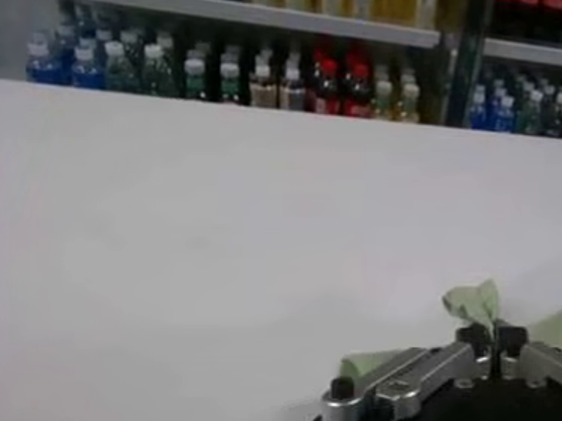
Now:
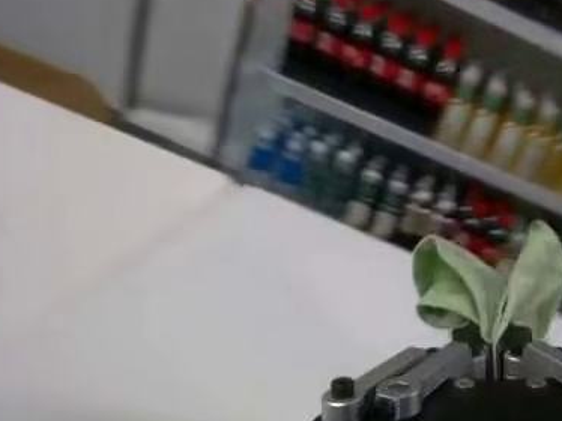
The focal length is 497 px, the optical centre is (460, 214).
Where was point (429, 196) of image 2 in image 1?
[268, 70]
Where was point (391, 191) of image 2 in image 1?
[223, 77]
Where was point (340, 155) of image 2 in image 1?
[147, 52]
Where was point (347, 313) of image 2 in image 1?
[79, 179]
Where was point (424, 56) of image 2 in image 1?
out of view
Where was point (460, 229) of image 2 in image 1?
[316, 97]
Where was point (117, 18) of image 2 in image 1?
out of view
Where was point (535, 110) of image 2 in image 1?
out of view
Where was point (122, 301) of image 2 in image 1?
out of view
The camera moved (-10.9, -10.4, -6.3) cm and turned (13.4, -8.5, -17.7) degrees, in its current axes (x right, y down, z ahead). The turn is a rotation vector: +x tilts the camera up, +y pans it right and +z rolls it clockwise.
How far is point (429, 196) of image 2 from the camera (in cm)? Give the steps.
Same point in image 1: (268, 70)
Lens distortion: small
Corrected for the turn = (268, 70) rotated by (-13.4, 8.5, 17.7) degrees = (386, 156)
Parallax in x = 386 - 429 = -43 px
Pixels from centre = 386 - 460 = -74 px
Depth = (focal length * move right - pixels from centre * move ahead) / parallax = (497 * (-10.9) - (-74) * (-6.3)) / (-43) = (-5417.3 - 466.2) / (-43) = -5883.5 / (-43) = 136.8 cm
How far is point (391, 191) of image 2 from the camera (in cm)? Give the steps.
Same point in image 1: (223, 77)
Lens distortion: small
Corrected for the turn = (223, 77) rotated by (-13.4, 8.5, 17.7) degrees = (346, 151)
Parallax in x = 346 - 391 = -45 px
Pixels from centre = 346 - 460 = -114 px
Depth = (focal length * move right - pixels from centre * move ahead) / parallax = (497 * (-10.9) - (-114) * (-6.3)) / (-45) = (-5417.3 - 718.2) / (-45) = -6135.5 / (-45) = 136.3 cm
